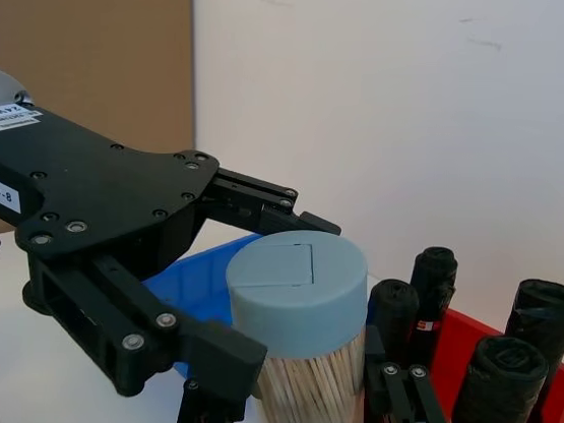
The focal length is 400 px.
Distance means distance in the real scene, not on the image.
Prompt: what is distance between point (55,251) and point (61,282)
Response: ~0.9 cm

Prompt: what is distance between point (25,104) and point (279,171)
Response: ~57.5 cm

Prompt: what is distance between point (547,7) and point (443,81)
Response: ~12.3 cm

